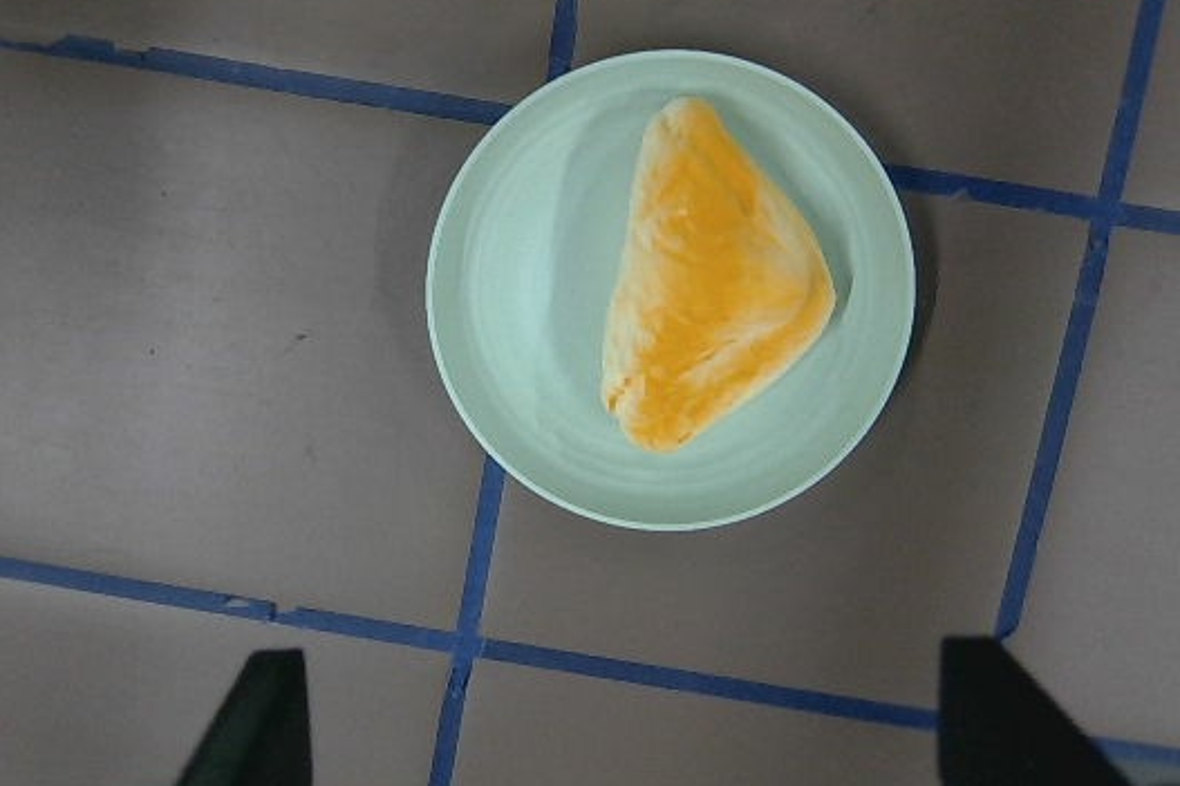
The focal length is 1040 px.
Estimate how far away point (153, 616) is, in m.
0.479
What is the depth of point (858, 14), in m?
0.433
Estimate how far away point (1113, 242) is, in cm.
44.1
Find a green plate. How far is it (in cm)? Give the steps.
Location: (527, 242)
Edges: (428, 291), (912, 291)
Apparent span = 912 - 428 = 484 px
Physical span ≈ 20.1 cm
Depth = focal length * physical span / apparent span = 1040 * 20.1 / 484 = 43.2 cm
